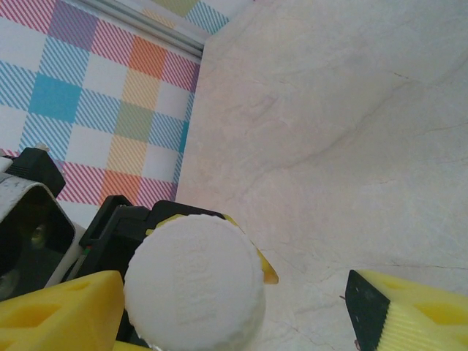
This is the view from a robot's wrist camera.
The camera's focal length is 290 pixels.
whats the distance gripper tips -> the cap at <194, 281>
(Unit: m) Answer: 0.018
